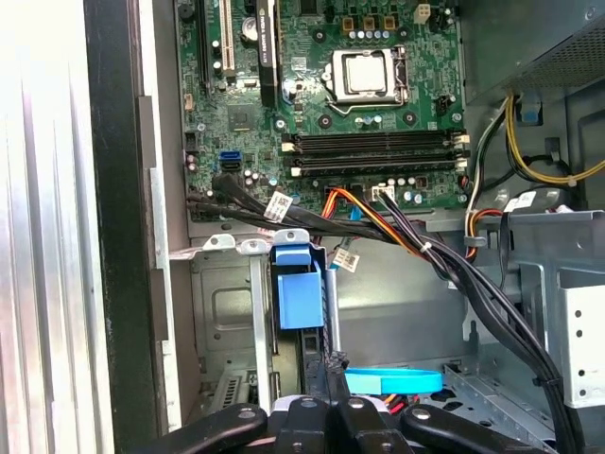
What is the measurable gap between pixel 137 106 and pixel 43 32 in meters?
0.253

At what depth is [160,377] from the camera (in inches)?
6.39

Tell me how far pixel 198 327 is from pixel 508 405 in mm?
250

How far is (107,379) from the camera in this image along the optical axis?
15.7cm

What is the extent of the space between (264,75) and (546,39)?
18.5 centimetres

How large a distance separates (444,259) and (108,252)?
0.724 ft

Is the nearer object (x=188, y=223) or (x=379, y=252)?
(x=188, y=223)

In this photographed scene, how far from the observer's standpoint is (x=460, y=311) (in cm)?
35.0

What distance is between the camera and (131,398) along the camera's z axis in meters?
0.157

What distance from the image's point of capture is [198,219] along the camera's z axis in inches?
12.34

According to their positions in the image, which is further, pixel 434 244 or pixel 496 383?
pixel 496 383

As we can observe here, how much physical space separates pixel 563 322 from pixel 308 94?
24.7 centimetres

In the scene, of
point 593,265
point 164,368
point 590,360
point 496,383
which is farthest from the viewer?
point 496,383

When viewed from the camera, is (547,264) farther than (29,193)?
No

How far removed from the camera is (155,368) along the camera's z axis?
0.161 meters

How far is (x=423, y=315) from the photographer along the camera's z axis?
0.347 metres

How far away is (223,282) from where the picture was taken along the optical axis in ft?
1.081

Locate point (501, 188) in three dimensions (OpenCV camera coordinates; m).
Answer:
(0.184, -0.039, 0.344)

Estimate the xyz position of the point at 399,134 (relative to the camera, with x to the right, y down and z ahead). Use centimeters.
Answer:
(8.3, -8.3, 32.2)

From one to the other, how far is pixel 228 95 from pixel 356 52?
117mm

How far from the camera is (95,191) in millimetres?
156

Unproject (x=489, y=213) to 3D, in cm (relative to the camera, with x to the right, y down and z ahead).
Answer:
(15.3, -1.5, 30.6)

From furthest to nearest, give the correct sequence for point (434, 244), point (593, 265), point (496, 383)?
point (496, 383) > point (434, 244) > point (593, 265)
